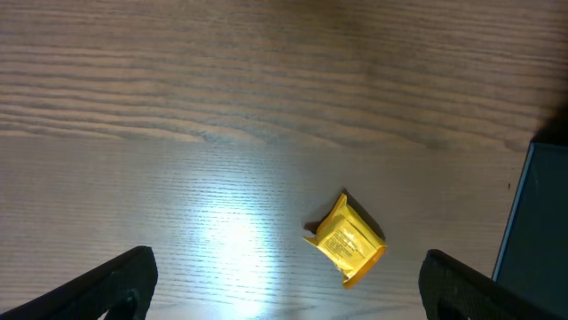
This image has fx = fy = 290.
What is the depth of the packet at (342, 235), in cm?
29.0
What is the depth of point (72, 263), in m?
0.300
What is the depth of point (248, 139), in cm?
27.8
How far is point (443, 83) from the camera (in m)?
0.273
